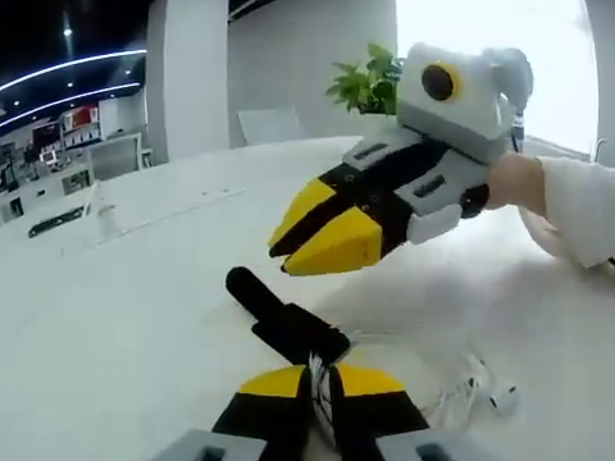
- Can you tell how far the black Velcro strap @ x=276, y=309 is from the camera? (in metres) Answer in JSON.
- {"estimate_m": 0.162}
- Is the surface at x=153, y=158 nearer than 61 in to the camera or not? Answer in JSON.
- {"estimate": false}
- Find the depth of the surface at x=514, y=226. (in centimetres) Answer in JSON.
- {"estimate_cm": 28.3}
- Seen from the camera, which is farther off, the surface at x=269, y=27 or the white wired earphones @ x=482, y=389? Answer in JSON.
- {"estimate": "surface at x=269, y=27"}
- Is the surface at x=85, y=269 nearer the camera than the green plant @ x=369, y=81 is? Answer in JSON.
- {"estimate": true}
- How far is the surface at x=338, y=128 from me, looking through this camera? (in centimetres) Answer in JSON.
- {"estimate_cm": 247.7}
